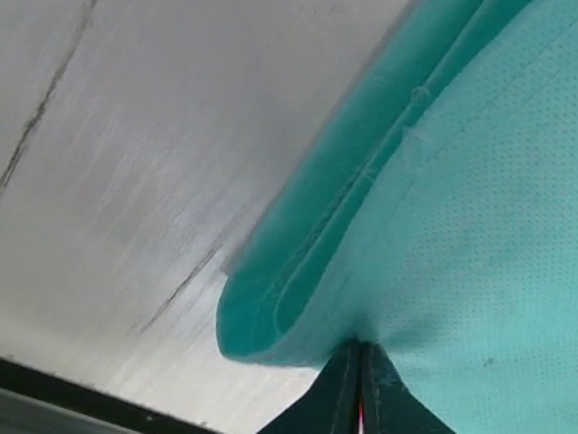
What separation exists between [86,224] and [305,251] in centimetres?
4.5

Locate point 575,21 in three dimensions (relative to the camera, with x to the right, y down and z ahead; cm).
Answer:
(4.8, -3.3, 10.0)

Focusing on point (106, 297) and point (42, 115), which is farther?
point (106, 297)

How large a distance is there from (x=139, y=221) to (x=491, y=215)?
7.2 centimetres

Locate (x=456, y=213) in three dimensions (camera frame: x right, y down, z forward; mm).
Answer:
(34, -1, 121)

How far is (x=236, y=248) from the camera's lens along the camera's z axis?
0.442 feet

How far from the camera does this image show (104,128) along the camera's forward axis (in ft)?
0.386

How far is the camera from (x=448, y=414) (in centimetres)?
15.4

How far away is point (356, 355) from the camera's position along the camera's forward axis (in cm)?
12.6

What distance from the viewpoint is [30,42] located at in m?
0.108

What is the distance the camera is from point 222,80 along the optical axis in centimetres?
11.1

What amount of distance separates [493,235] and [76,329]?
101 mm

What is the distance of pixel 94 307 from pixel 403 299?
7.2cm

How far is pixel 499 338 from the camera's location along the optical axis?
0.137 m

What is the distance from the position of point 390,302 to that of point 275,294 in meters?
0.025

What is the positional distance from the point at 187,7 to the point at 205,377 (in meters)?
0.097

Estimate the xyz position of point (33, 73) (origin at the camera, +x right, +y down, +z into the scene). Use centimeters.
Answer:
(-4.3, -2.4, 11.2)

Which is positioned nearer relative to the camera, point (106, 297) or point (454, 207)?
point (454, 207)

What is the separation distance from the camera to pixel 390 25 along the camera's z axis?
104mm

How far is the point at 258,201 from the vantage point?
12.7 centimetres
